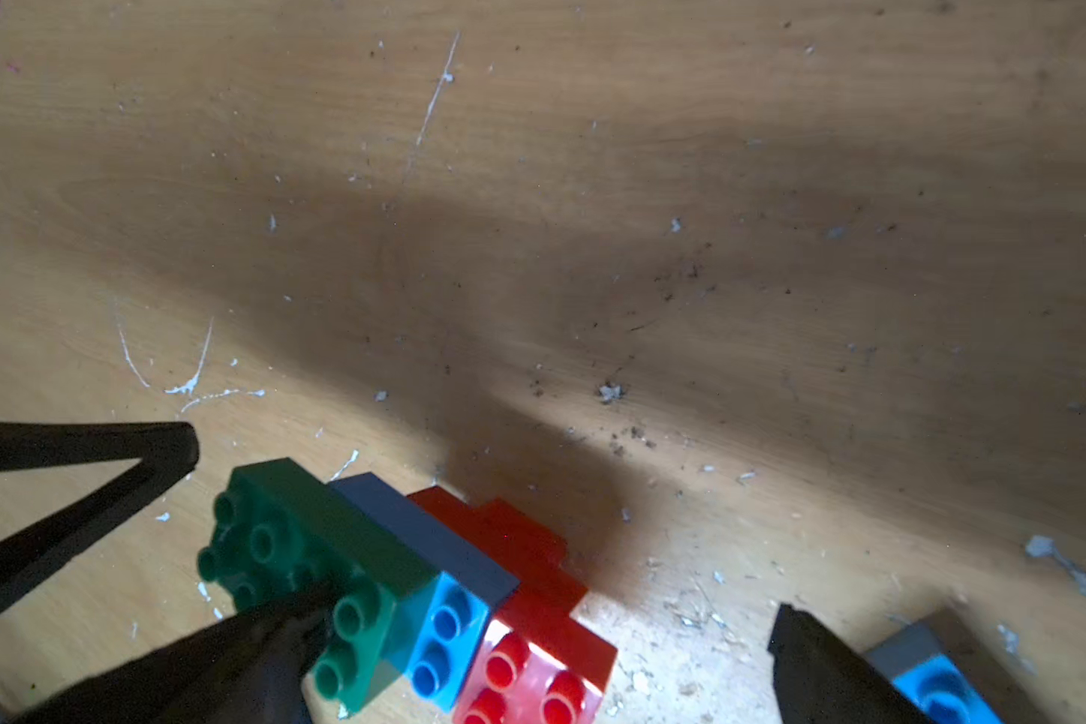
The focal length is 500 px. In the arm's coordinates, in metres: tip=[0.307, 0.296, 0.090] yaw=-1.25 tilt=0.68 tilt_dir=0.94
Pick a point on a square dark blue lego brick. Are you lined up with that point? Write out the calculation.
Square dark blue lego brick: at (422, 533)
Going straight down, the gripper lands at: (626, 538)
Error right in the image ≈ -0.041 m
Error up in the image ≈ 0.009 m
Image right, in the arm's axes = (cos(yaw), sin(yaw)) = (cos(-1.25), sin(-1.25)) = (0.315, -0.949)
Image up, in the arm's axes = (-sin(yaw), cos(yaw)) = (0.949, 0.315)
Move = error right · image right + error up · image up = -0.041 · (0.315, -0.949) + 0.009 · (0.949, 0.315) = (-0.004, 0.042) m
Goal = tip + move = (0.307, 0.296) + (-0.004, 0.042) = (0.303, 0.338) m
Length of the move = √((-0.004)² + 0.042²) = 0.042 m
Lined up (within 0.02 m)? 0.042 ≥ 0.02, so no
